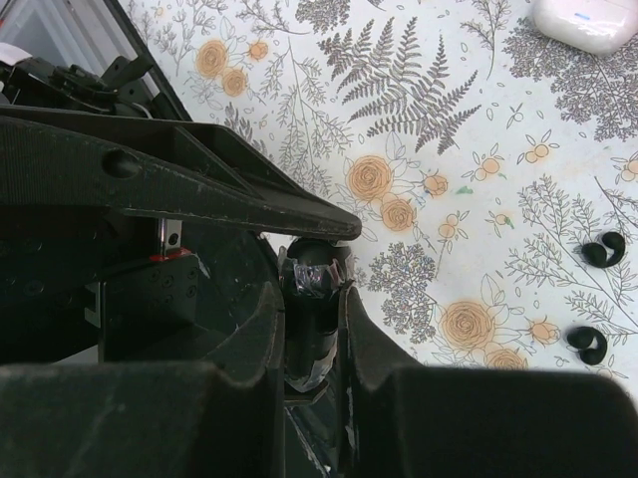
**Question:** How far is it, along the gripper's heading, from the fingertips to the white charging case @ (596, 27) in millimetres? Number only.
**Answer:** 200

**Question:** How far is it, along the gripper's heading, from the fingertips to the small dark rounded earbud @ (581, 338) in millimetres? Number only.
**Answer:** 45

**Question:** Check: the white charging case lies to the left of the end effector? (Y/N)
**Answer:** N.

**Question:** Could you tell me how far to the left or right the small dark rounded earbud @ (581, 338) is from the fingers in millimetres?
**Answer:** right: 187

